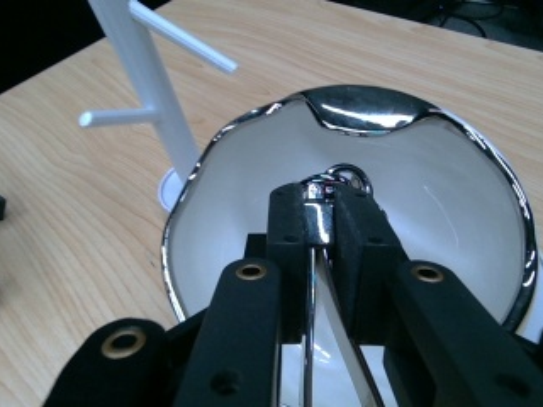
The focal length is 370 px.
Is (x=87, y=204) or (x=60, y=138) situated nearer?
(x=87, y=204)

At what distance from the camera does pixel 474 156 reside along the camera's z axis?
0.412 feet

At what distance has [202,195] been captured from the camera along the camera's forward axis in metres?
0.165

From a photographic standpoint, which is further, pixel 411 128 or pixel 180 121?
pixel 180 121

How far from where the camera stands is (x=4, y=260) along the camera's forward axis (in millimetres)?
271

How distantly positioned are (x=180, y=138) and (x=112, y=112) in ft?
0.170

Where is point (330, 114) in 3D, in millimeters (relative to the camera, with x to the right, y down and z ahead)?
(21, -31, 129)

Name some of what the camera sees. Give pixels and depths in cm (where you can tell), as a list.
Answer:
- shiny chrome bowl (470, 170): 13.0 cm
- thin metal handle (313, 297)

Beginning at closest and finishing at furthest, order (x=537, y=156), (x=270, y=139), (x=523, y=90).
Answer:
(x=270, y=139) → (x=537, y=156) → (x=523, y=90)

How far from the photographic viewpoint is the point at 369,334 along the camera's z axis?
3.17 inches

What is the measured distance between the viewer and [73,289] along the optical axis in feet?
0.803

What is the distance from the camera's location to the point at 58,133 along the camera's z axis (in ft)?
1.176

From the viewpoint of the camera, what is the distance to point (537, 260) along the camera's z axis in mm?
108

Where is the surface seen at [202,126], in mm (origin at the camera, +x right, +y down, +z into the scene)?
(-60, -68, 329)

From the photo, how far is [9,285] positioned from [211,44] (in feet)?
1.000

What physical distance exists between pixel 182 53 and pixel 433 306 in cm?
41.8

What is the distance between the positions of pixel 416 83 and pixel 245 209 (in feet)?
0.701

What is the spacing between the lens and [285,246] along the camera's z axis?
7.8 centimetres
